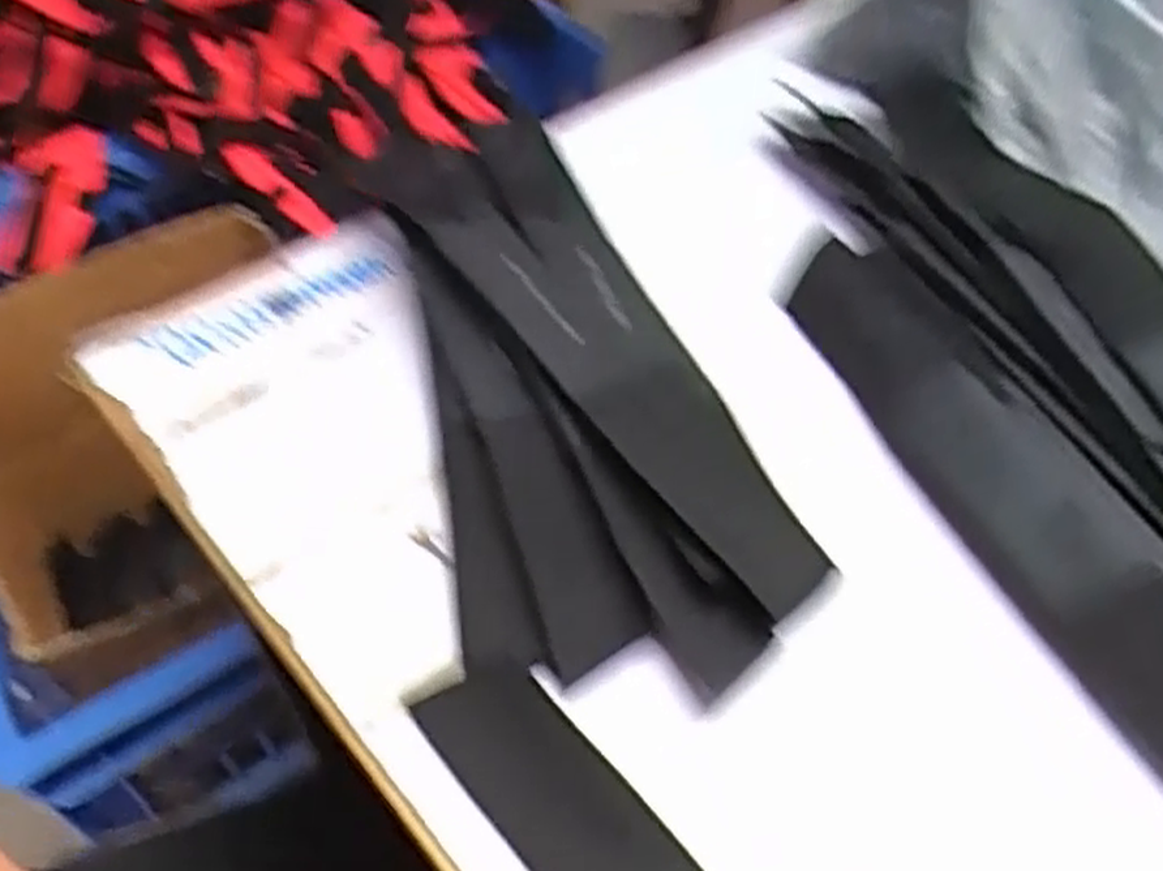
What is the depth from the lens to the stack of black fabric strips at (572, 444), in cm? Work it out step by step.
Opposite edges: (371, 164), (724, 691)
True size across the view ≈ 24.7 cm
Apparent size = √((724 - 371)² + (691 - 164)²) = 634 px
Focal length ≈ 1020 px
Depth = focal length · true size / apparent size = 1020 · 24.7 / 634 = 39.7 cm
